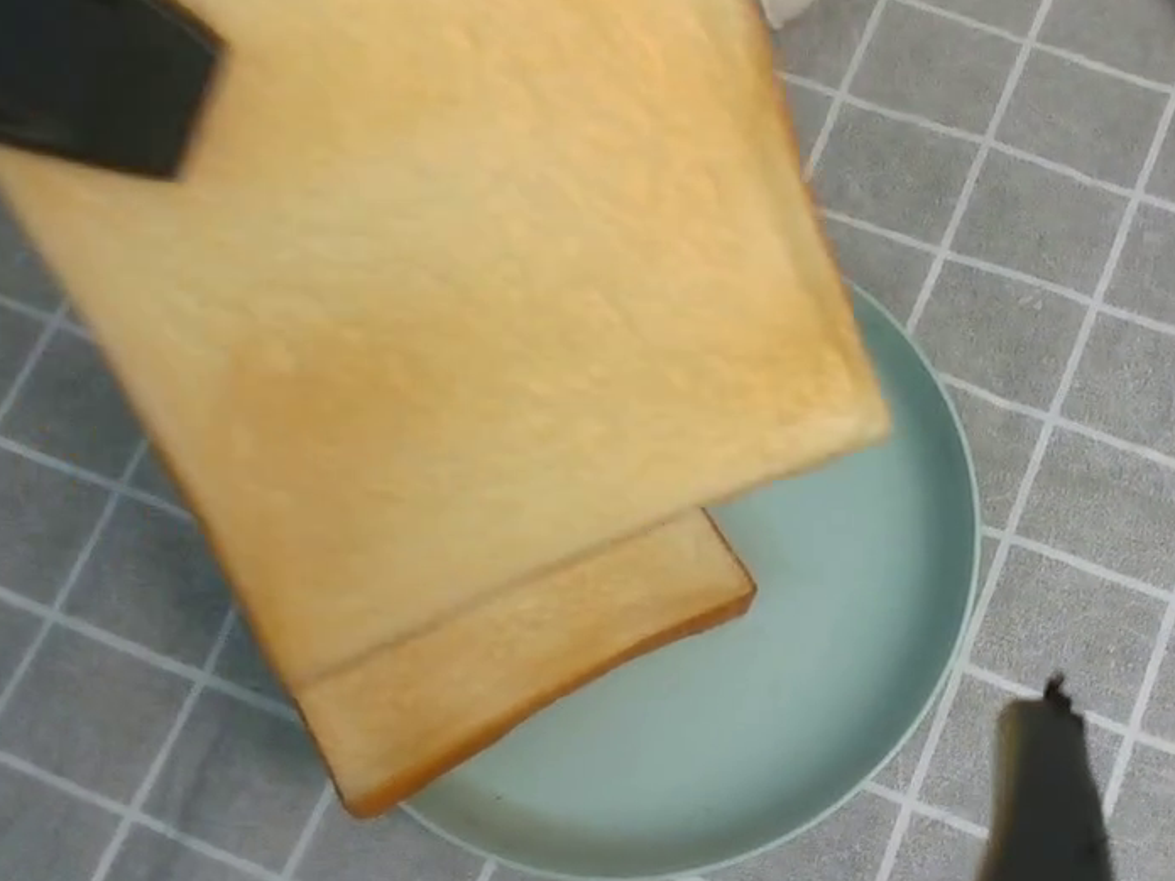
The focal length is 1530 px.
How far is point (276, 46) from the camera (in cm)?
23.2
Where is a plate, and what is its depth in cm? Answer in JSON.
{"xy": [790, 650], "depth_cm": 41.9}
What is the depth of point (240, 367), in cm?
25.0
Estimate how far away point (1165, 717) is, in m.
0.412
